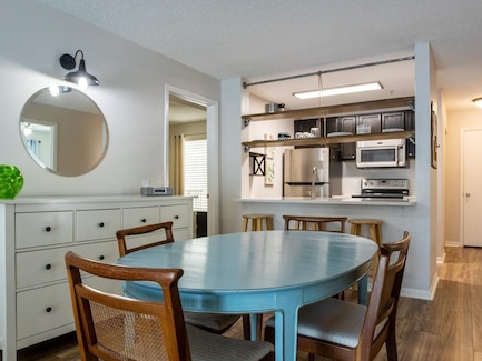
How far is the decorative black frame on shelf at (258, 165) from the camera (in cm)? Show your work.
Opposite edges: (257, 152), (257, 175)
True span: about 33.4 cm
Span in pixels = 175 - 152 = 23 px
Focal length: about 350 px
Depth = focal length * true span / span in pixels = 350 * 33.4 / 23 = 508.3 cm
